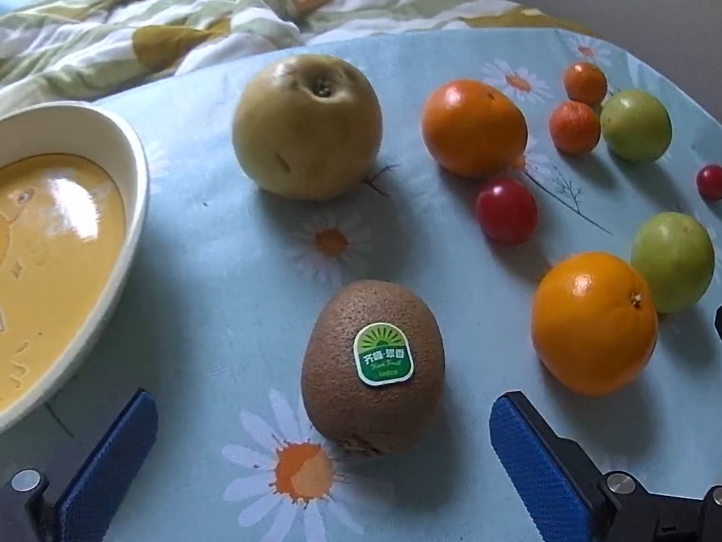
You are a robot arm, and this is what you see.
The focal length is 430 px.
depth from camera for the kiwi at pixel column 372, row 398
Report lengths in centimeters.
12.5 centimeters.

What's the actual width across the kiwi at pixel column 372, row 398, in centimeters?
4.7 centimeters.

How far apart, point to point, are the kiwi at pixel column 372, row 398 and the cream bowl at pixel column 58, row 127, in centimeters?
22.4 centimeters.

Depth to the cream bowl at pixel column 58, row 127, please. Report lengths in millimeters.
203 millimeters.

